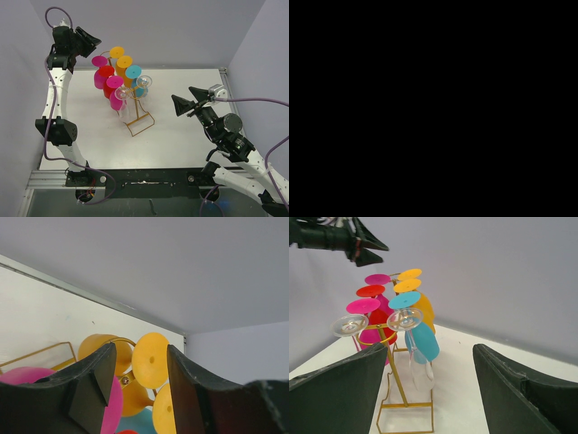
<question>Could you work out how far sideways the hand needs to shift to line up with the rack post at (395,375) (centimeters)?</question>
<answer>left: 8.5 centimeters</answer>
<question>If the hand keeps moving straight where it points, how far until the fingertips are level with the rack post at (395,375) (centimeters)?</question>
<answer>9.8 centimeters</answer>
